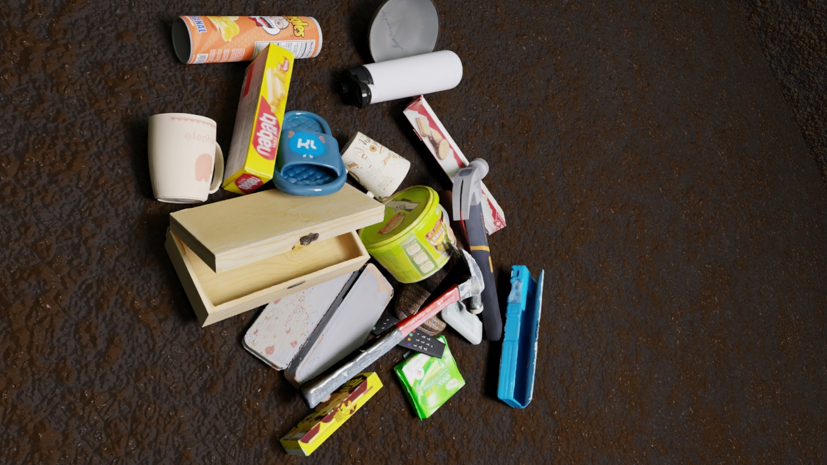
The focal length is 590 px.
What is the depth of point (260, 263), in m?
0.72
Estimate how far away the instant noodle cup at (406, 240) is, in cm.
92.9
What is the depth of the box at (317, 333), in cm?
86.2
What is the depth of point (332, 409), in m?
0.81
